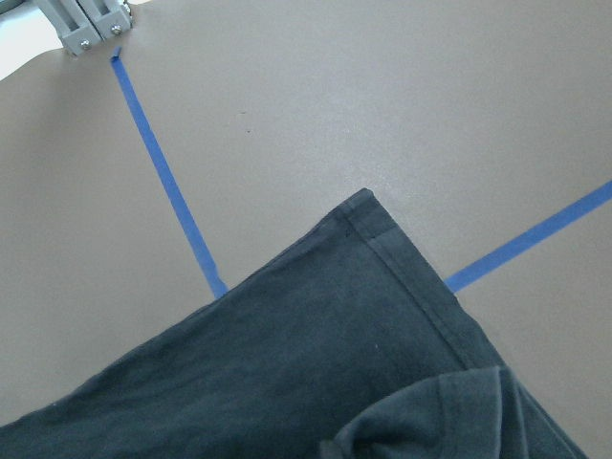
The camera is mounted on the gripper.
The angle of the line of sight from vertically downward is 29°.
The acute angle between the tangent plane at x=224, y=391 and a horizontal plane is 5°.
